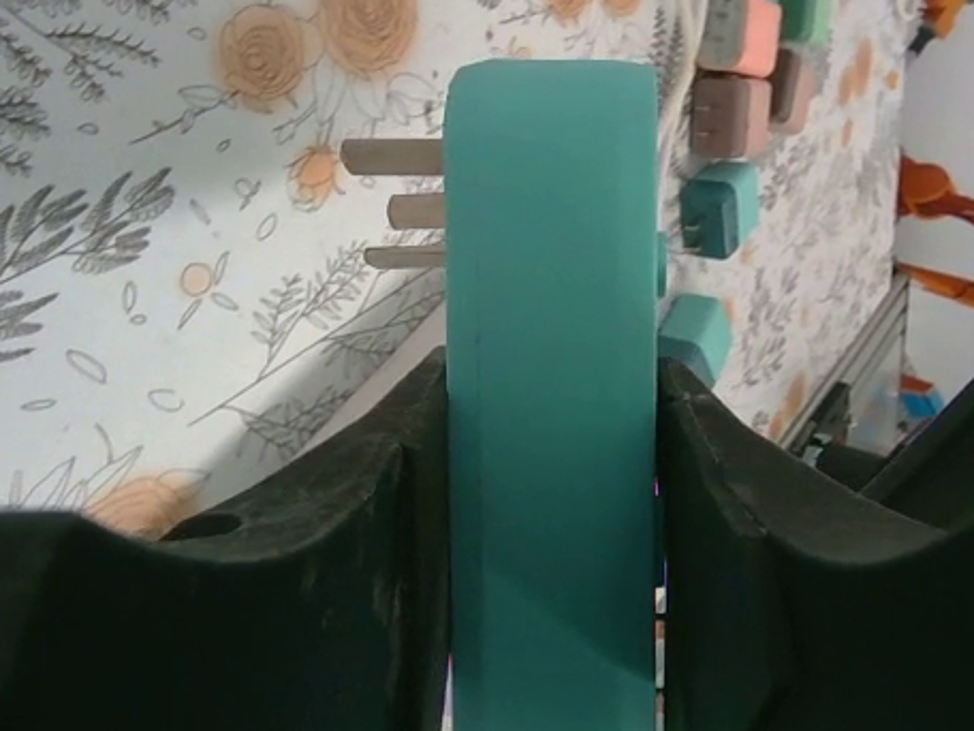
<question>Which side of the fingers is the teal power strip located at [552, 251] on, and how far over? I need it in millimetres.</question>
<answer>1 millimeter left</answer>
